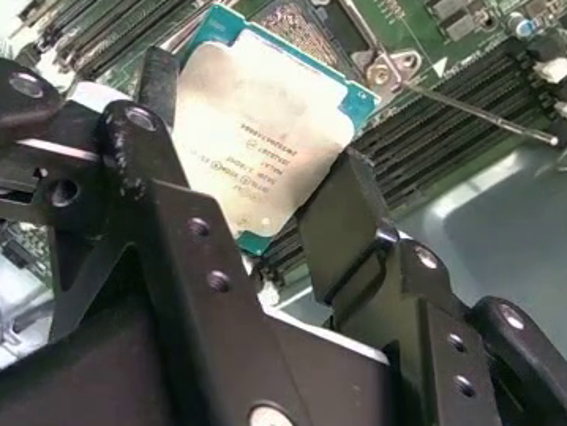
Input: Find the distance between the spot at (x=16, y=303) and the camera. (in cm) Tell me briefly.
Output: Measured from the camera, the spot at (x=16, y=303) is 31 cm away.
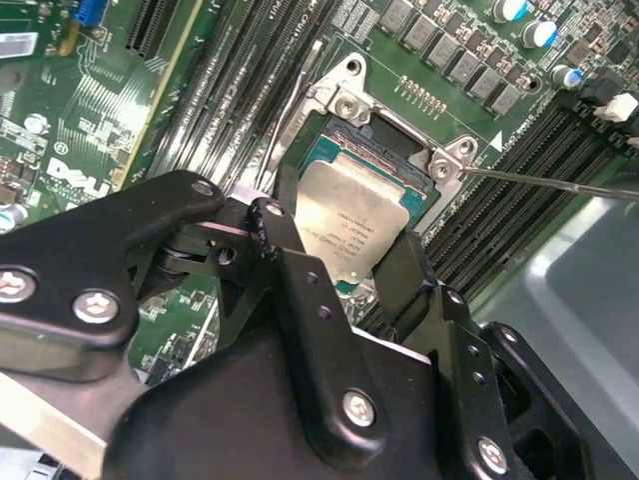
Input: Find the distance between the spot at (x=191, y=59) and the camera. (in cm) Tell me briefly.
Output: Measured from the camera, the spot at (x=191, y=59) is 13 cm away.
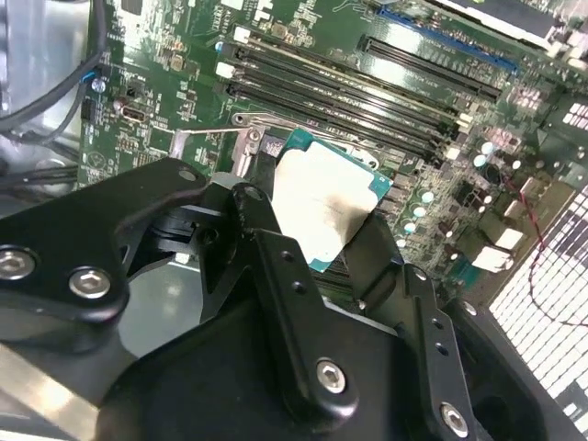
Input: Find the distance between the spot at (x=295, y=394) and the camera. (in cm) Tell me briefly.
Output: Measured from the camera, the spot at (x=295, y=394) is 6 cm away.
